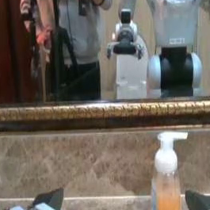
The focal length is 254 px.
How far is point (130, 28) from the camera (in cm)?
82.0
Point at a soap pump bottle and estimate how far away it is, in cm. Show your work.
Position in the image: (169, 181)
Edges: (152, 177), (179, 179)
Size in the image = sqrt((179 - 152)**2 + (179 - 177)**2) = 27 px
True size ~ 4.1 cm
Distance from the camera = focal length * true size / size in the image = 254 * 4.1 / 27 = 38.6 cm
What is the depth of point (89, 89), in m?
1.325
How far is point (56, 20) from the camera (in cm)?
121.6
